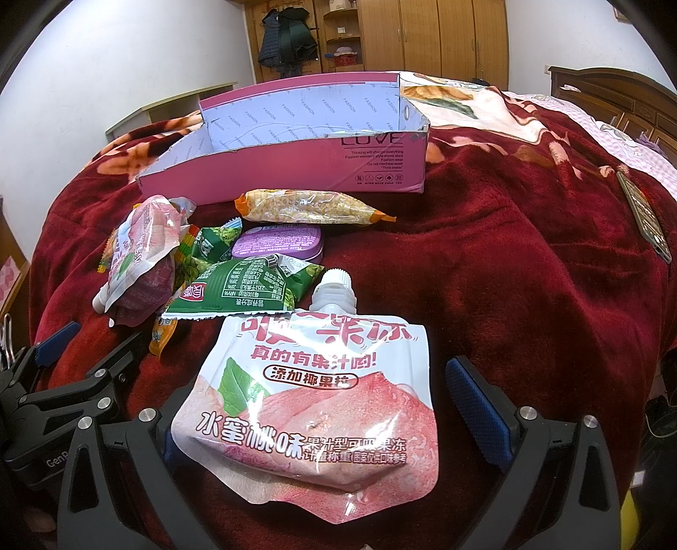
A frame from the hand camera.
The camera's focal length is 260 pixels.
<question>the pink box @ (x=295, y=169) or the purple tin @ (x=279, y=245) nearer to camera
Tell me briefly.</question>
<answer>Going with the purple tin.</answer>
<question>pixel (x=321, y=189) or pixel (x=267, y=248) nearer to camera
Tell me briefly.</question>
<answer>Going with pixel (x=267, y=248).</answer>
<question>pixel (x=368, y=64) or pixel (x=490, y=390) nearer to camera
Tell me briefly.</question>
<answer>Going with pixel (x=490, y=390).</answer>
